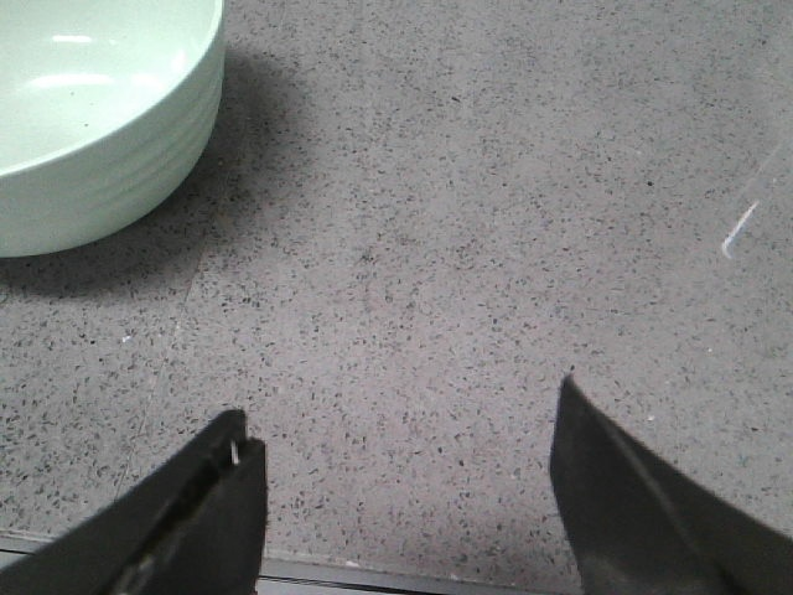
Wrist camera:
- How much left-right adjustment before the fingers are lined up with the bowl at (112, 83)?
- 165 millimetres to the left to line up with the bowl at (112, 83).
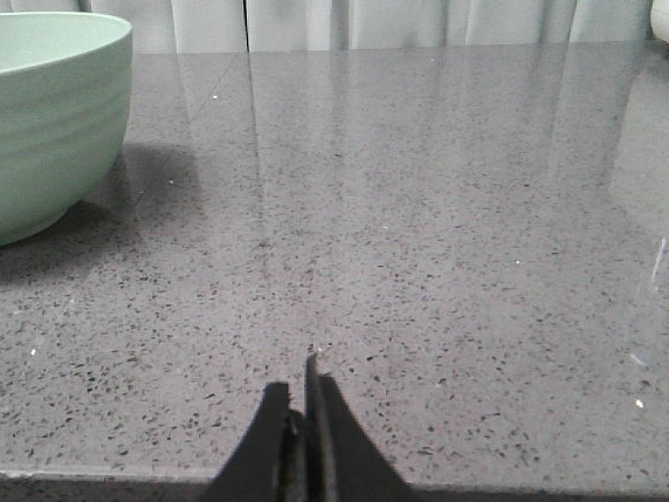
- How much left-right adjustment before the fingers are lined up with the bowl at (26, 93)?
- 112 millimetres to the left to line up with the bowl at (26, 93).
